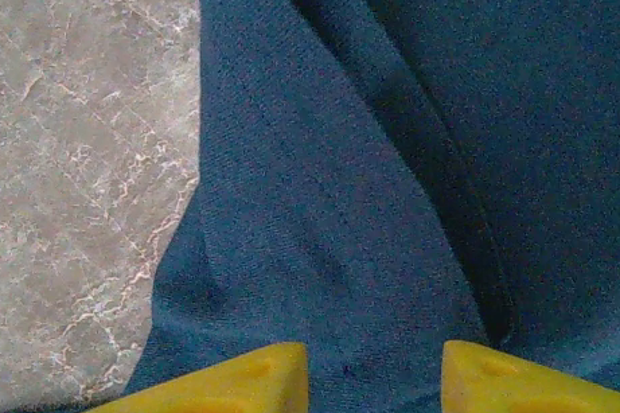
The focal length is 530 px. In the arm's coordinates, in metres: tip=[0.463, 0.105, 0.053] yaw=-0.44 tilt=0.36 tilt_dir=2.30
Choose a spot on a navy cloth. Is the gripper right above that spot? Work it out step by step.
Navy cloth: at (494, 125)
Where the gripper would land: (393, 330)
Error right in the image ~ 0.016 m
Error up in the image ~ 0.039 m
Image right, in the arm's axes = (cos(yaw), sin(yaw)) = (cos(-0.44), sin(-0.44)) = (0.905, -0.426)
Image up, in the arm's axes = (-sin(yaw), cos(yaw)) = (0.426, 0.905)
Move = error right * image right + error up * image up = 0.016 * (0.905, -0.426) + 0.039 * (0.426, 0.905) = (0.031, 0.028) m
Target = tip + move = (0.463, 0.105) + (0.031, 0.028) = (0.494, 0.133) m
Distance to move = sqrt(0.031**2 + 0.028**2) = 0.042 m
Lined up (within 0.02 m)? 0.042 >= 0.02, so no
